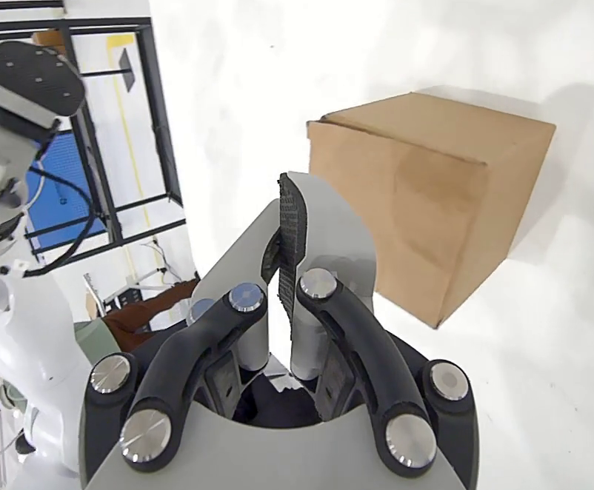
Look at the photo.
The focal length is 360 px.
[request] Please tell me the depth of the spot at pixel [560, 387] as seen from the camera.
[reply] 8.3 inches.
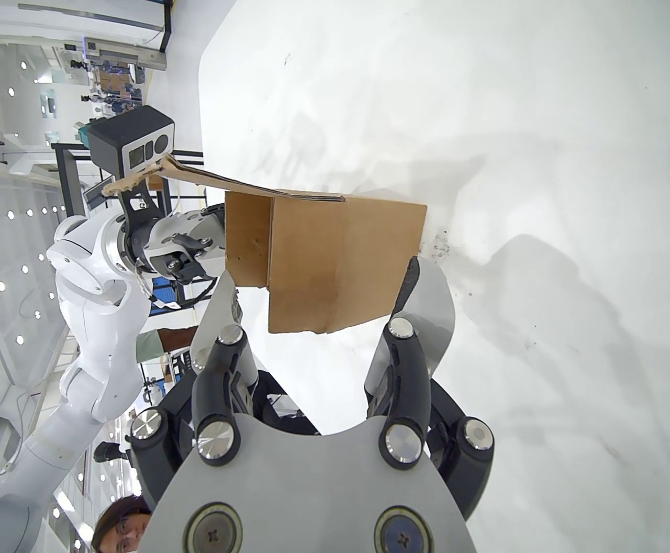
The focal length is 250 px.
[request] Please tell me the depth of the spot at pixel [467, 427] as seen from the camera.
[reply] 2.6 inches.
